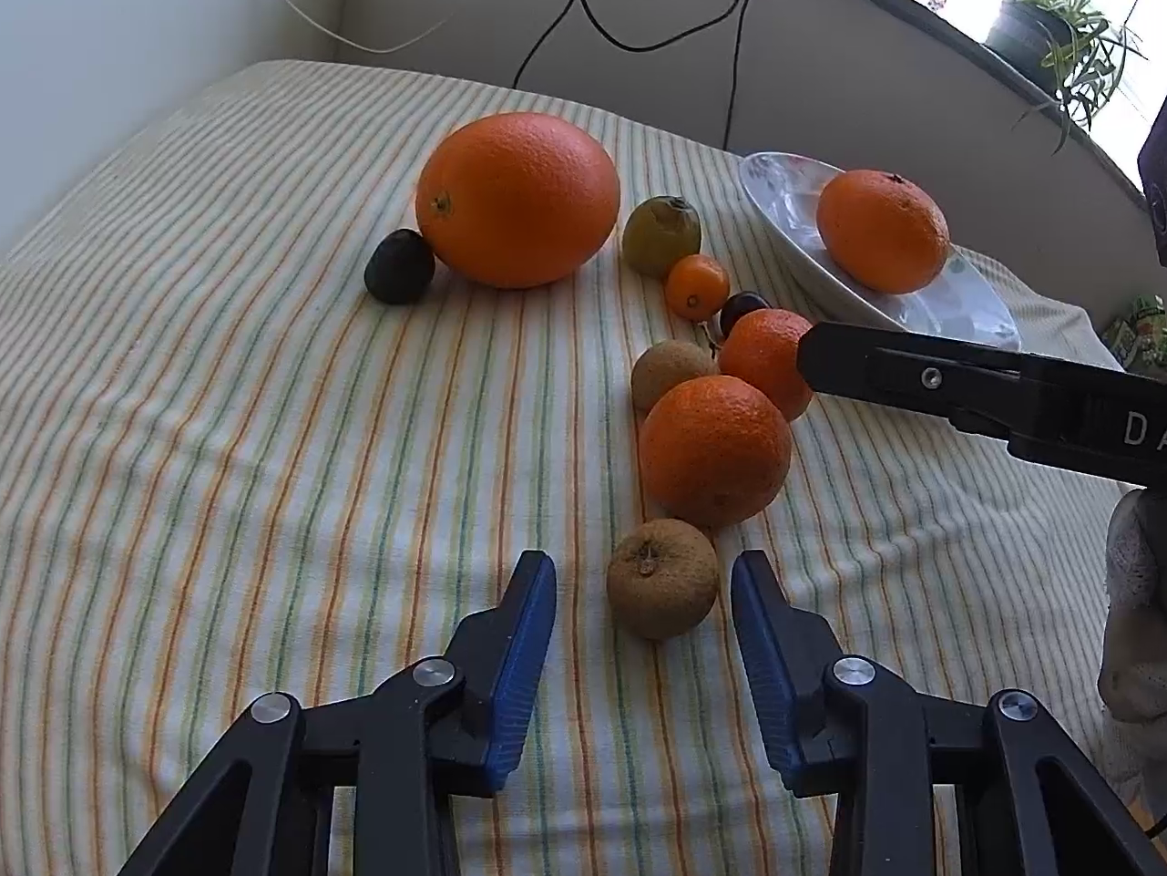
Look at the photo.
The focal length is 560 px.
If the plate at pixel (961, 307) were knocked straight sideways toward the farther of the photo's left and right edges, which edge would it head for, right or left? Return JSON.
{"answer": "left"}
Suppose you tipped the photo onto its side so its top edge faced right. Which of the kiwi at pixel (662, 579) or the big orange at pixel (516, 200) would sit nearer the right edge? Return JSON.
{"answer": "the big orange"}
If claim one is that the kiwi is narrower than the big orange at pixel (516, 200) and claim two is that the kiwi is wider than the big orange at pixel (516, 200), which is mistaken, claim one or claim two? Return JSON.
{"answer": "claim two"}
Which one would leave more free room on a small plate if set down on it, the kiwi or the big orange at pixel (516, 200)? Return JSON.
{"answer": "the kiwi"}
